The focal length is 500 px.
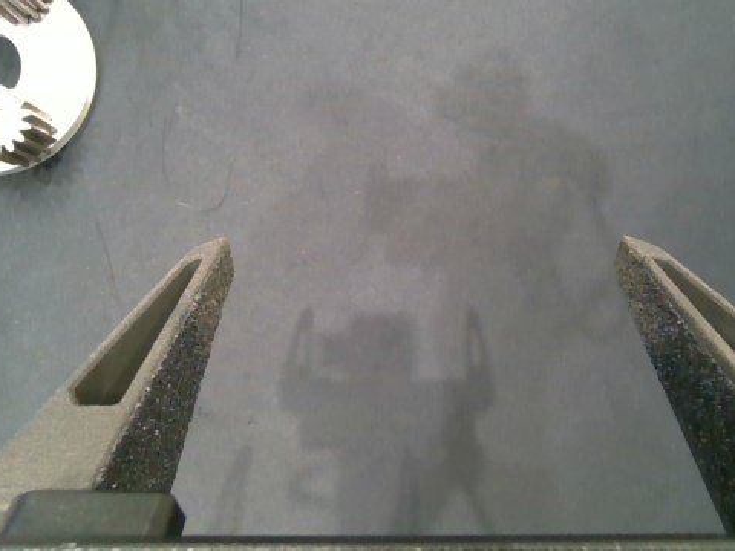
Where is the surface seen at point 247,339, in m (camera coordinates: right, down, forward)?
(-0.077, 0.041, 0.323)

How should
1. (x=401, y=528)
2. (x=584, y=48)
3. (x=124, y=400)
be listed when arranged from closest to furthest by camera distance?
1. (x=124, y=400)
2. (x=401, y=528)
3. (x=584, y=48)

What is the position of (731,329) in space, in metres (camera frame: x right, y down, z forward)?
(0.069, 0.010, 0.092)

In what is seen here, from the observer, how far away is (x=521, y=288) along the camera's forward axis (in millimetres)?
322

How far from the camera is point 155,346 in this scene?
0.294 ft

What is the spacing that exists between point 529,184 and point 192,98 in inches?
9.13

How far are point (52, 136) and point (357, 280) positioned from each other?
0.217 metres

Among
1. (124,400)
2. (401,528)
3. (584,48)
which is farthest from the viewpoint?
(584,48)

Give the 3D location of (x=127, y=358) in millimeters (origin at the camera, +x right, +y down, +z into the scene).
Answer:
(-43, 15, 90)

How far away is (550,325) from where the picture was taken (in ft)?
1.052

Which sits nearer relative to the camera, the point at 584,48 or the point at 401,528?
the point at 401,528

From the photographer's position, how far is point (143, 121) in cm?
33.4

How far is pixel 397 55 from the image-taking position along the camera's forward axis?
33.4cm

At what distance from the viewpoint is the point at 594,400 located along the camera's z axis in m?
0.317

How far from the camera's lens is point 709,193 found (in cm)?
32.5

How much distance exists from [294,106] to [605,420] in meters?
0.289

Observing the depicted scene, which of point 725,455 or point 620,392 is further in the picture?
point 620,392

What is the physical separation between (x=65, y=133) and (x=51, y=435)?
0.319 metres

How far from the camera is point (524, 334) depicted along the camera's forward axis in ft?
1.051

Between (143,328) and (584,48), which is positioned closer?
(143,328)

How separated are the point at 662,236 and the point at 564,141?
9.0 centimetres

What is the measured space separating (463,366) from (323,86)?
0.207 meters

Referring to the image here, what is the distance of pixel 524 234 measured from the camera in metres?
0.325
